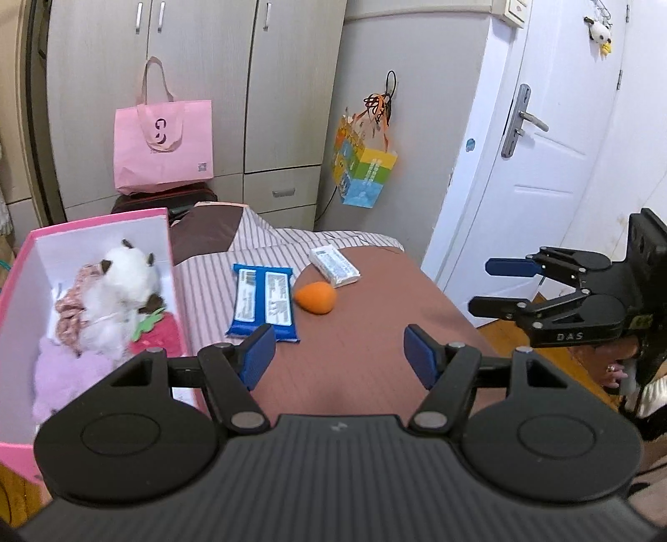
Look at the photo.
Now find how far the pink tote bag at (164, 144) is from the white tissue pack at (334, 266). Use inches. I get 27 in.
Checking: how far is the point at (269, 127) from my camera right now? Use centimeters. The depth is 105 cm.
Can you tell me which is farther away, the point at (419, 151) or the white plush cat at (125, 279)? Looks like the point at (419, 151).
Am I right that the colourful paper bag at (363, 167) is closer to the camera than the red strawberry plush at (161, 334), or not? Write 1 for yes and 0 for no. 0
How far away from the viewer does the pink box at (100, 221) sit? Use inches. Roughly 12 in.
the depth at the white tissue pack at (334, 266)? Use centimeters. The depth is 46 cm.
